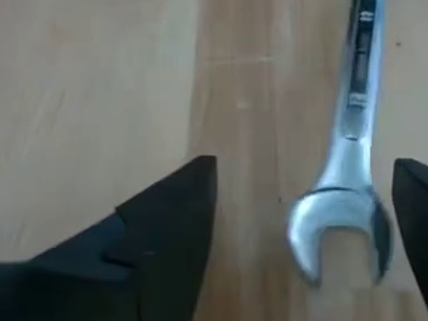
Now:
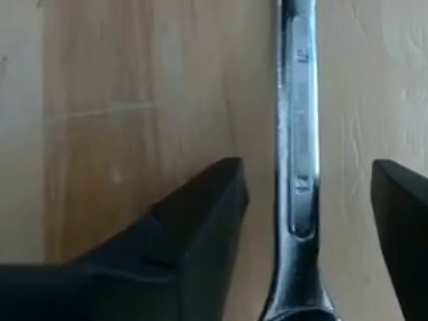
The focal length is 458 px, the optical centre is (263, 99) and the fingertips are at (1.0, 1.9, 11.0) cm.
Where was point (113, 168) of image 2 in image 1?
[238, 98]
